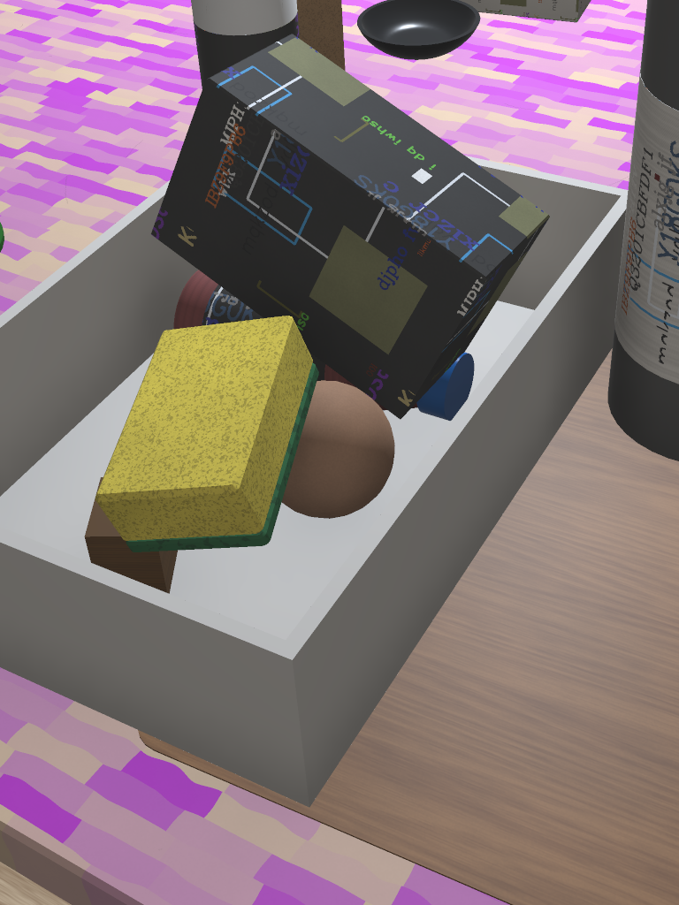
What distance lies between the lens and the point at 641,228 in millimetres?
513

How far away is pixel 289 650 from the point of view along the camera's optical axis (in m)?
0.39

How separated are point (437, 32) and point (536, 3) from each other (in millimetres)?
74

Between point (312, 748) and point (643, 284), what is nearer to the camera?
point (312, 748)

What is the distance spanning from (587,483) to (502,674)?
11.0cm

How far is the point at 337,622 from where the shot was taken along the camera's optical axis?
0.41 meters

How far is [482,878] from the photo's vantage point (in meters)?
0.42

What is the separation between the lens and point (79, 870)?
0.43 metres

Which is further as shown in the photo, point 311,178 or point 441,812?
point 311,178

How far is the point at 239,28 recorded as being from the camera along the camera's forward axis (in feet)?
2.34

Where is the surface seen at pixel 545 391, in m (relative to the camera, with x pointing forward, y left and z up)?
(0.544, -0.085, 0.025)

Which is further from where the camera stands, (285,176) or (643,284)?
(643,284)

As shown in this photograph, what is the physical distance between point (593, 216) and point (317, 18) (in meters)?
0.30

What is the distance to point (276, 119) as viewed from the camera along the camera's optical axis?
48.1 cm

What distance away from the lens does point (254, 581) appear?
516mm

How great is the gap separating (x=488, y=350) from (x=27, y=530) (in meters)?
0.23

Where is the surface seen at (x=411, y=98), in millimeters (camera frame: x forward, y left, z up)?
(834, -46, 224)
